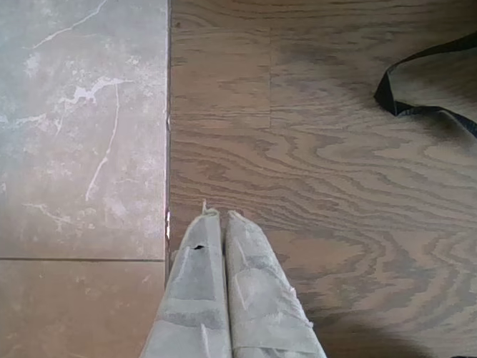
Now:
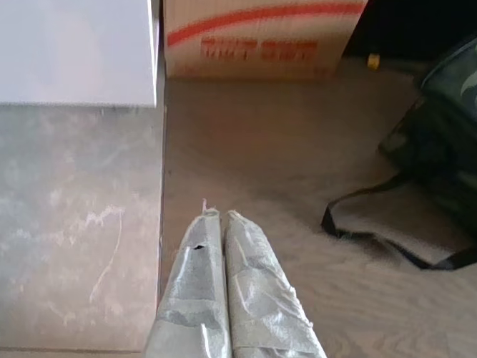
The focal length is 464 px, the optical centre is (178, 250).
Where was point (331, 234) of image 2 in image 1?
[386, 109]
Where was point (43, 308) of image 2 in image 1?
[33, 211]
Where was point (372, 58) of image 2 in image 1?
out of view
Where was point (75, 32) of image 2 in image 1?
out of view
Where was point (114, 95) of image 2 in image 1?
out of view
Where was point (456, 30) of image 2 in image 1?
out of view
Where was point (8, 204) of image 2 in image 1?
out of view
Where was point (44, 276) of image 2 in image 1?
[29, 171]
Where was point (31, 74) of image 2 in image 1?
out of view
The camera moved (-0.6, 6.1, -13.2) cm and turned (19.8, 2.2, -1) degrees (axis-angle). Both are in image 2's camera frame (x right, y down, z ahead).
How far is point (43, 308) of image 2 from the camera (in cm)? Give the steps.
Match in image 1: (33, 211)
Lens distortion: small
Without the rotation = (33, 211) rotated by (-19.8, -2.2, 1) degrees = (8, 372)
Disparity in y = 372 - 308 = 64 px
Pixels from centre = 372 - 250 = 122 px
Depth = (focal length · move down - pixels from centre · move ahead) / disparity = (464 · 6.1 - 122 · (-13.2)) / 64 = (2830.4 - (-1610.4)) / 64 = 4440.8 / 64 = 69.4 cm
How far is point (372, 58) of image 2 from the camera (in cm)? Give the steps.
Match in image 1: out of view, so can't triangulate
Depth by eye ≈ 86.2 cm
